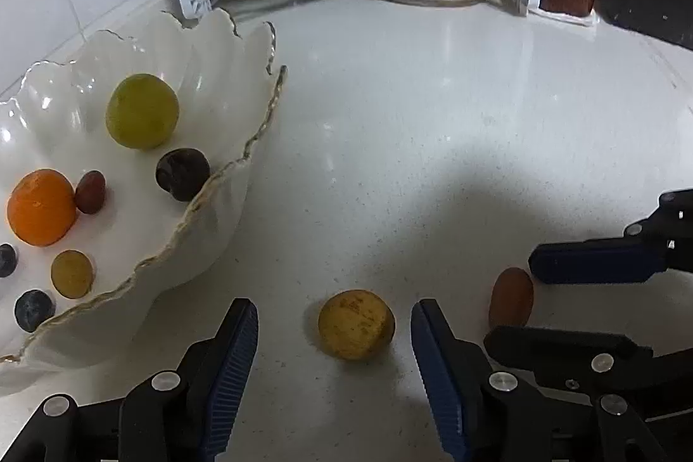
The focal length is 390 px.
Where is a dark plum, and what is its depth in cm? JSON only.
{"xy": [183, 173], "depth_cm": 18.5}
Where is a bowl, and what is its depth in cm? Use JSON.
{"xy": [84, 132], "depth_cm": 25.3}
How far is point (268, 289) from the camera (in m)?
0.167
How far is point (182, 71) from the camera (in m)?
0.246
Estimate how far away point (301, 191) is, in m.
0.206
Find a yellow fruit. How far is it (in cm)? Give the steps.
Location: (358, 323)
Edges: (317, 326), (395, 326)
Apparent size = 395 − 317 = 78 px
True size ≈ 2.8 cm
Depth = focal length × true size / apparent size = 390 × 2.8 / 78 = 14.0 cm
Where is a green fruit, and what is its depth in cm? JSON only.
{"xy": [142, 110], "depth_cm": 20.8}
